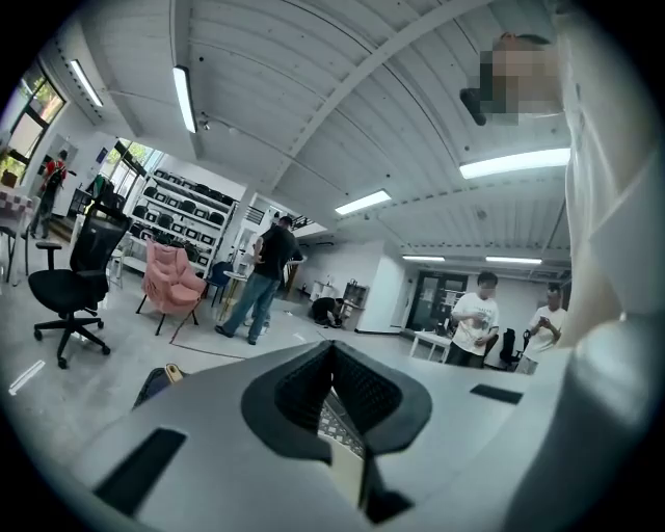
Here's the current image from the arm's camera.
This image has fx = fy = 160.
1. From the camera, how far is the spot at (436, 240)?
The depth is 357.7 cm.
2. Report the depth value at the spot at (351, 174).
Roughly 240.3 cm from the viewpoint.
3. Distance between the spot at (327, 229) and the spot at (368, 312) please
About 269.5 cm.
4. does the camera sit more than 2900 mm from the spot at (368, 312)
yes
